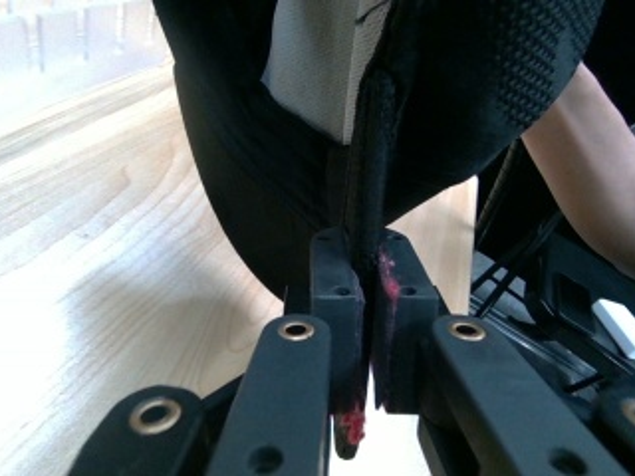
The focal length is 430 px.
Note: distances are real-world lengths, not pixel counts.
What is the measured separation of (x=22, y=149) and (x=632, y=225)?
1.430ft

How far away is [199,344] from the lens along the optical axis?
225 mm

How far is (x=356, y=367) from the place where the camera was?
83mm

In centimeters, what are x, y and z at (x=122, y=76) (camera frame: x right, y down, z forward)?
(-16.3, -13.5, 35.7)

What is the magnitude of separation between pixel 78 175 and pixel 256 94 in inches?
7.92

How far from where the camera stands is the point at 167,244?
0.858 feet

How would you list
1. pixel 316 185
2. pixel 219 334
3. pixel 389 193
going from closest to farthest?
pixel 389 193
pixel 316 185
pixel 219 334

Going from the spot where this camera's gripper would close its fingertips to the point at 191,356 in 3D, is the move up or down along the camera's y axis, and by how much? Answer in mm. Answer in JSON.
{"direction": "down", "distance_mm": 53}

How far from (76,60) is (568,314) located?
2.934 feet

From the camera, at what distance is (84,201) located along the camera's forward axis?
0.257 m

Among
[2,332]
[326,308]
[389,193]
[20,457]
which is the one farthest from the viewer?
[2,332]

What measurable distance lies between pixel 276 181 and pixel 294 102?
1.14 inches

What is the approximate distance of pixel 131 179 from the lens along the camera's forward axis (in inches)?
11.29

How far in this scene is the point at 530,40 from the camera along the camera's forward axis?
0.244 ft

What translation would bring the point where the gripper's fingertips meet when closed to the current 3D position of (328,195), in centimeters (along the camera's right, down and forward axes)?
(-0.5, -2.0, 1.0)

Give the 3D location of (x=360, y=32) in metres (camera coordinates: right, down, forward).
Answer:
(0.008, -0.040, 0.083)

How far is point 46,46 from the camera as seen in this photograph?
0.268m

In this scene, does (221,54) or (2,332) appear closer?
(221,54)

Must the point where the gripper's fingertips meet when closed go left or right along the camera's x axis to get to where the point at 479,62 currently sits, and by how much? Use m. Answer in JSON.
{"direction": "right", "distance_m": 0.020}

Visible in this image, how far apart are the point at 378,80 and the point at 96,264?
20.6 centimetres

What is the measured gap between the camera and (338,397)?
0.276ft

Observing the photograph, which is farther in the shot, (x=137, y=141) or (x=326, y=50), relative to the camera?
(x=137, y=141)

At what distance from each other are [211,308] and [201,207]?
0.083m

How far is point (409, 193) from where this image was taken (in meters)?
0.103

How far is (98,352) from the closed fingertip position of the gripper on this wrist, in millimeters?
149

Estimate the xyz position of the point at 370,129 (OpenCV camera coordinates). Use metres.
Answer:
(0.010, -0.021, 0.083)
